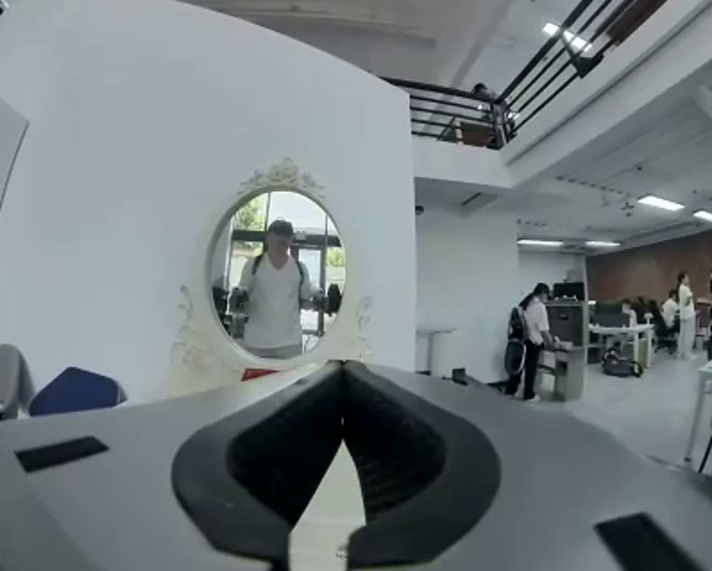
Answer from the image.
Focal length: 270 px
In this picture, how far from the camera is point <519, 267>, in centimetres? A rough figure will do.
469cm.
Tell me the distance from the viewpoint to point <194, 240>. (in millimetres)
811mm.
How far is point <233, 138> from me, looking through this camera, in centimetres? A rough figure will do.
83cm.
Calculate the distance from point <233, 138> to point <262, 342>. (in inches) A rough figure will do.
29in.
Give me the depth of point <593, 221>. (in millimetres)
4014mm.
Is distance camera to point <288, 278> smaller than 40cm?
No.
